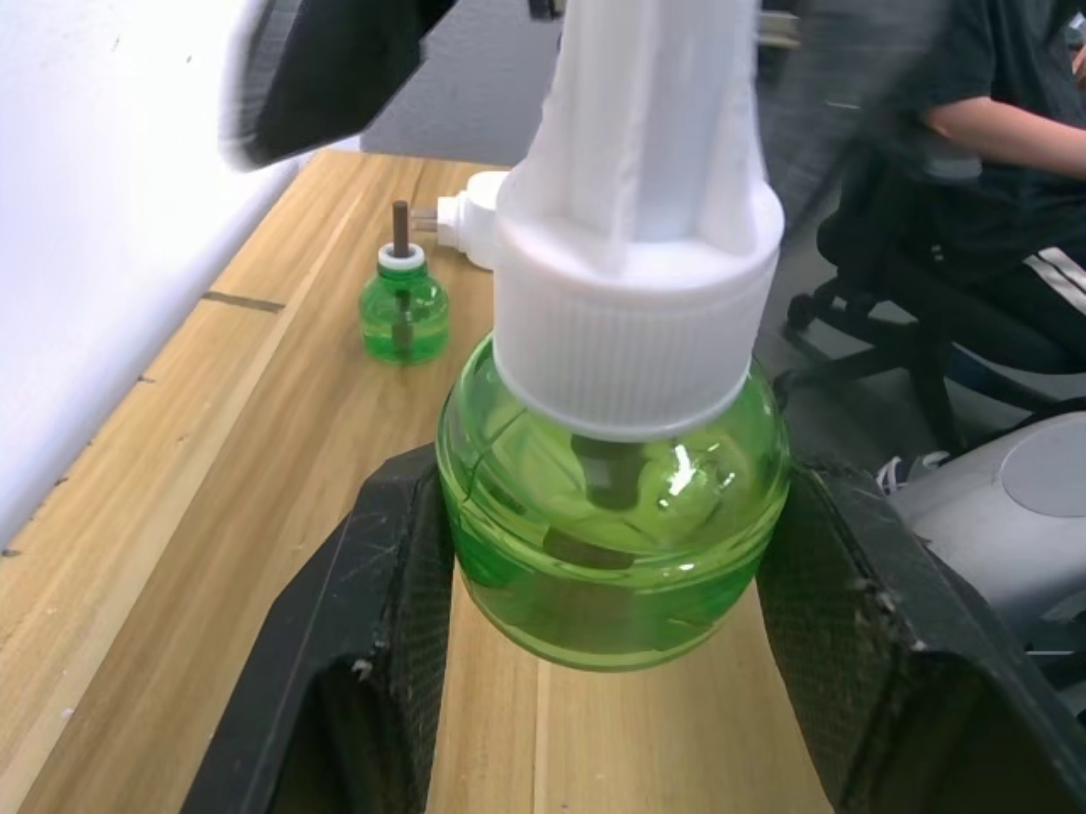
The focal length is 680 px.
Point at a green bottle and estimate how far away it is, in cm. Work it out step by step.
Pixel: (404, 304)
Edges: (369, 283), (438, 283)
Size in pixels = 438 − 369 = 69 px
Real size ≈ 3.2 cm
Distance from the camera = focal length × real size / size in pixels = 680 × 3.2 / 69 = 31.5 cm
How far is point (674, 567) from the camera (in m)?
0.072
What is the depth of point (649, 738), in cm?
20.5
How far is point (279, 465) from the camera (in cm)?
28.1
